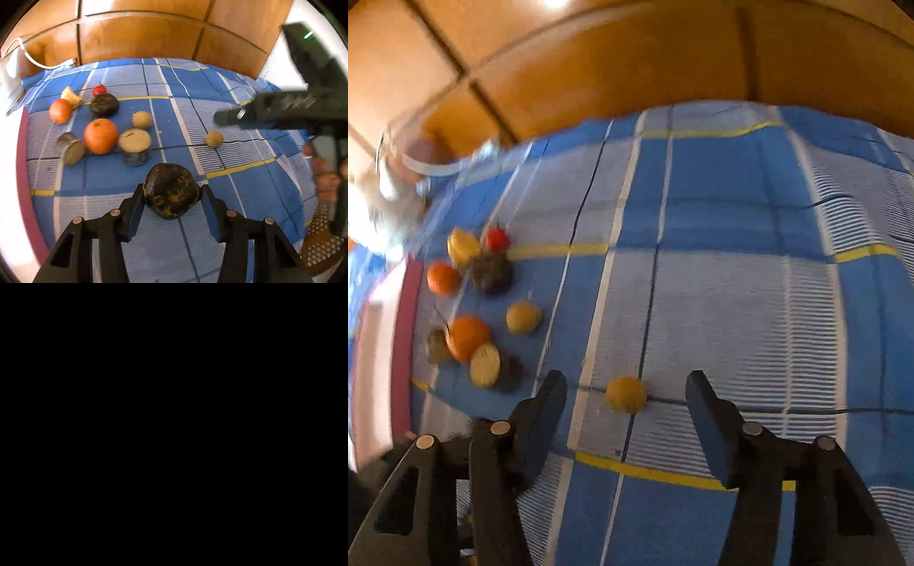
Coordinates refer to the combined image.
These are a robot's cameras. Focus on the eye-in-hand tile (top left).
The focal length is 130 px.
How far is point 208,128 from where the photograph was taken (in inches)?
8.09

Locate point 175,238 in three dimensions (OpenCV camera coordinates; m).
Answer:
(0.002, 0.083, 0.109)

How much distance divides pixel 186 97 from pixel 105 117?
15.2 cm

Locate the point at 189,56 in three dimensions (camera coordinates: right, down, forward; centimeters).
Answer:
(5.7, -33.4, 38.0)

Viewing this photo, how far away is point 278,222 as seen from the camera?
132 mm

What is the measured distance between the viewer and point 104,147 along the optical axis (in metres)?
0.130

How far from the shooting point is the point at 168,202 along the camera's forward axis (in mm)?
99

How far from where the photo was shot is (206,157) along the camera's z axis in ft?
0.564

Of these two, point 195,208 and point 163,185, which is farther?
point 195,208

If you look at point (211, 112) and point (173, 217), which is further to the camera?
point (211, 112)

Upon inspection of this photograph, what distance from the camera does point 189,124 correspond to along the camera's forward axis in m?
0.200

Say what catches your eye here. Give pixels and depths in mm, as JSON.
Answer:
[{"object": "dark round fruit", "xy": [104, 104], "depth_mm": 163}, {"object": "red cherry-like fruit", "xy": [99, 90], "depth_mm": 182}, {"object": "dark brown wrinkled fruit", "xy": [170, 192], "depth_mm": 102}, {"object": "blue checked cloth", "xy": [217, 91], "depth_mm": 288}]

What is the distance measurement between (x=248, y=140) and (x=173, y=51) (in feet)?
1.199

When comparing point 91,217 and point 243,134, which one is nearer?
point 91,217

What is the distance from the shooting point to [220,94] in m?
0.284

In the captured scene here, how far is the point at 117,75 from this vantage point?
24.7 centimetres

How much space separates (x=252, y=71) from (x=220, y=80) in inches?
14.36

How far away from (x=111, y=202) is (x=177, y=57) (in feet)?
1.511
